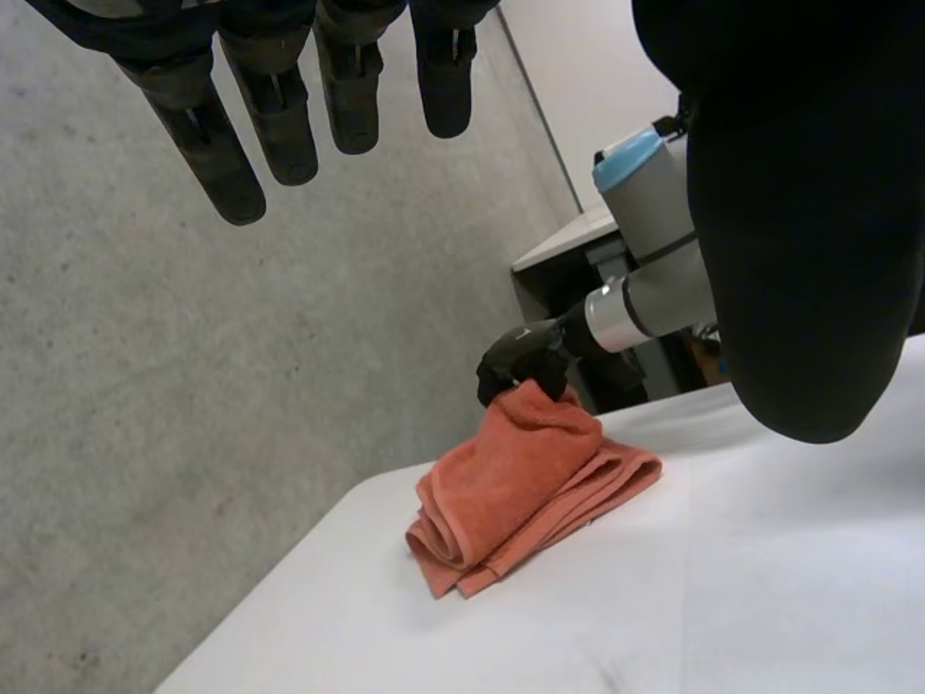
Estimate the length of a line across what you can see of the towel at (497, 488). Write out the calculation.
Physical size ≈ 22.3 cm
Edge pixels: (408, 544), (600, 425)
Size in the image = √((600 - 408)² + (544 - 425)²) = 226 px
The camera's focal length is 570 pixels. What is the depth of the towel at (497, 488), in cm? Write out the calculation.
Distance = focal length × physical size / size in the image = 570 × 22.3 / 226 = 56.2 cm
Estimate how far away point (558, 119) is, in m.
2.557
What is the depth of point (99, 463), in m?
0.606
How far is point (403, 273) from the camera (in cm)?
123.3
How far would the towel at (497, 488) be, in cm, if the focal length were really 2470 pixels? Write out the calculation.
Distance = focal length × physical size / size in the image = 2470 × 22.3 / 226 = 243.7 cm
